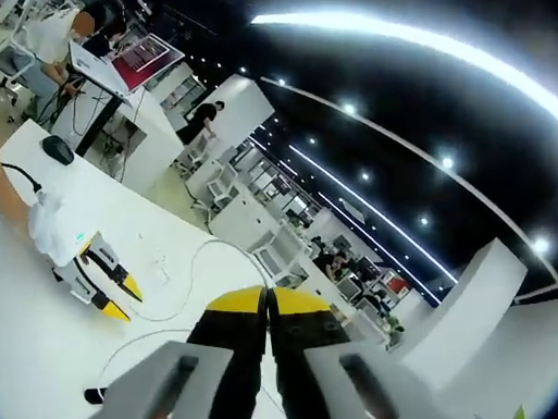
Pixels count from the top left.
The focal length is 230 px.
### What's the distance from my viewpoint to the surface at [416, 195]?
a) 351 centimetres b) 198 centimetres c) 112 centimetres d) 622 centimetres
a)

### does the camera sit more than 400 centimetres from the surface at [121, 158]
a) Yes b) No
b)

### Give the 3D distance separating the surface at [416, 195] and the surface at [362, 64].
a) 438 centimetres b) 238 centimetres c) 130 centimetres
b)

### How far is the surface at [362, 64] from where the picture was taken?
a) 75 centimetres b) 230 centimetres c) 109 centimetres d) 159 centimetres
b)

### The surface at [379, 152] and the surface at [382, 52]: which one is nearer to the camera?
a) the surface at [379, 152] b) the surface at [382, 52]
b)

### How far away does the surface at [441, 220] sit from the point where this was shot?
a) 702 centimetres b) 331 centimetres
b)

